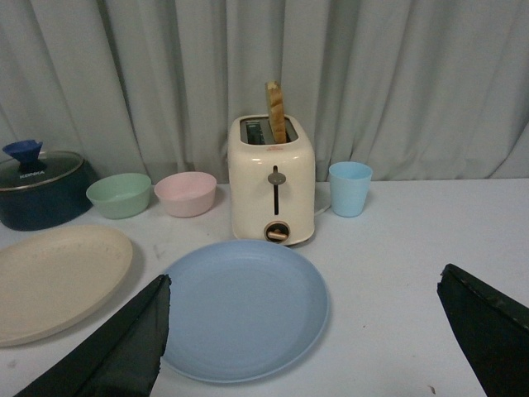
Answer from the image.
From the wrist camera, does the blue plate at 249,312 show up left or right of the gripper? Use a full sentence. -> With respect to the fingers, the blue plate at 249,312 is located on the left.
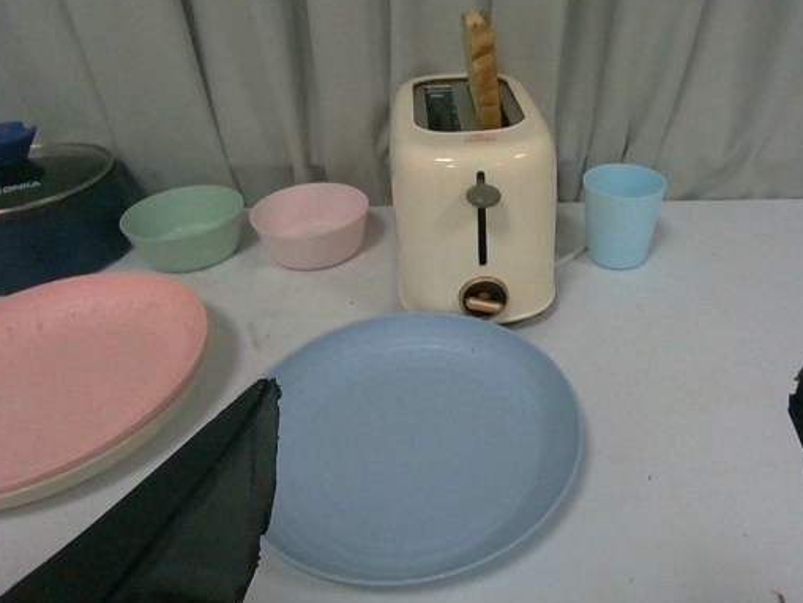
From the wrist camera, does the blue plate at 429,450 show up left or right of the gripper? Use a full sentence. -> With respect to the fingers, the blue plate at 429,450 is located on the left.
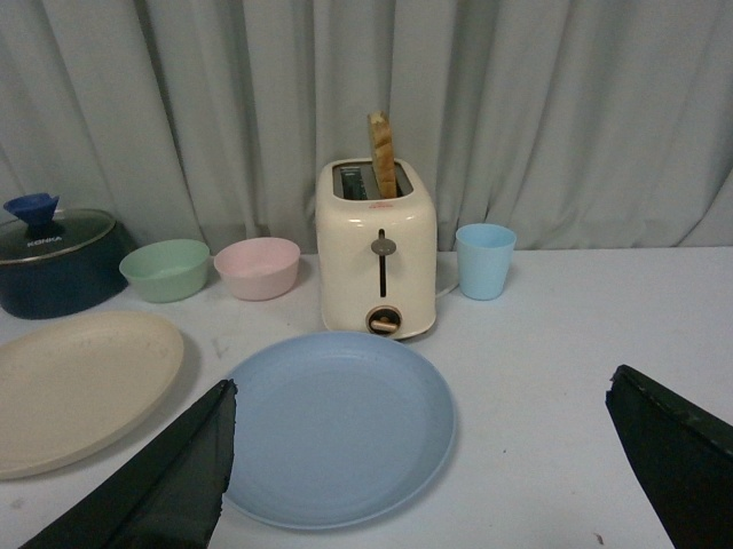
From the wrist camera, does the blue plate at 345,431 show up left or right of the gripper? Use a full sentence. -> With respect to the fingers, the blue plate is located on the left.
